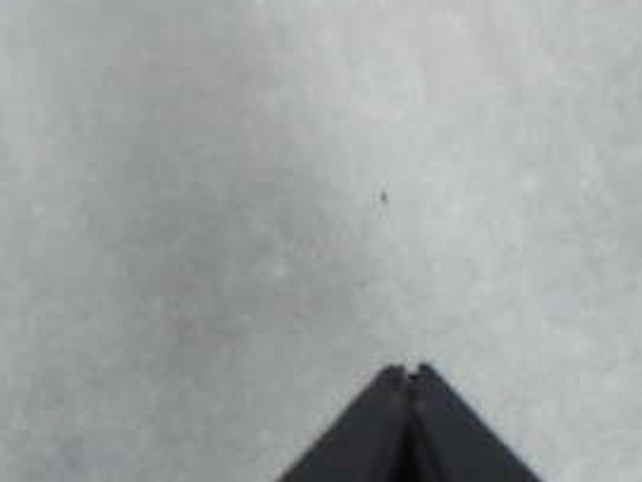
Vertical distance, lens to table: 16.2 inches
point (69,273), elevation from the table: 0.0 inches
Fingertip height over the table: 11.3 inches
